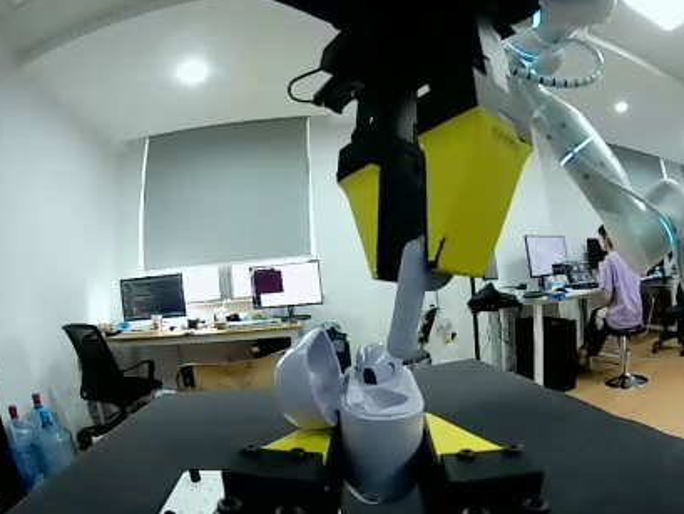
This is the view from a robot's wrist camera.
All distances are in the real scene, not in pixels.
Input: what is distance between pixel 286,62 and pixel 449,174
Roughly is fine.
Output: 2.4 metres
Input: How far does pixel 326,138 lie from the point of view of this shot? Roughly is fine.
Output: 2.9 metres
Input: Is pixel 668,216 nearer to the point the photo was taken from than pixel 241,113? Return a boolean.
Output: true
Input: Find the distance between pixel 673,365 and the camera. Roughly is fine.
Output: 1.7 metres
